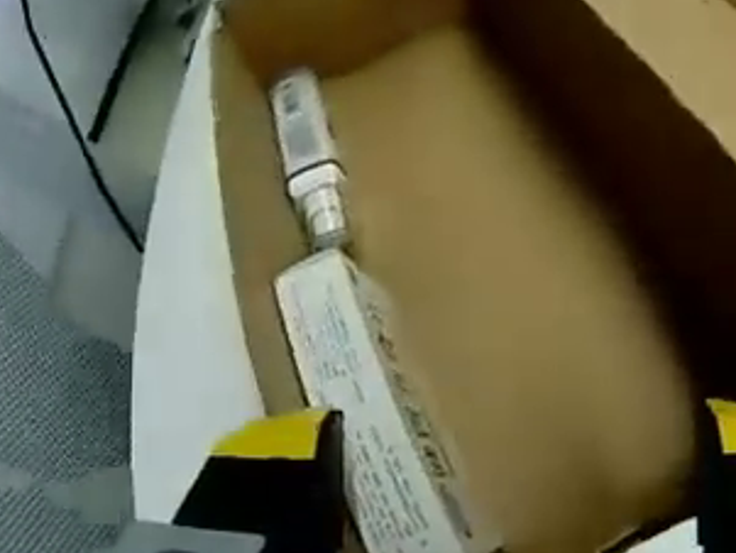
how far away is the surface at (304, 309) from the camera in this shot
I need it in centimeters.

I'd estimate 18.0 cm.

What is the distance between the surface at (470, 79) and the surface at (106, 42), measured point to point? I need it in centimeters.

The distance is about 202.4 cm.

How far into the scene is the surface at (683, 89), counting from the camera? I need it in centimeters.

It's about 13.8 cm away.

Which of the surface at (106, 42) or the surface at (453, 121) is the shorter distance from the camera?

That's the surface at (453, 121).

Which is at less depth: the surface at (138, 417) or the surface at (558, 422)?

The nearer one is the surface at (558, 422).

The surface at (470, 79) is how far from the camera? I need it in centimeters.

Roughly 27.6 cm.

I need the actual distance from the surface at (683, 89) to the surface at (304, 309), not the on-screen one. I need it in centimeters.

They're about 15.0 cm apart.

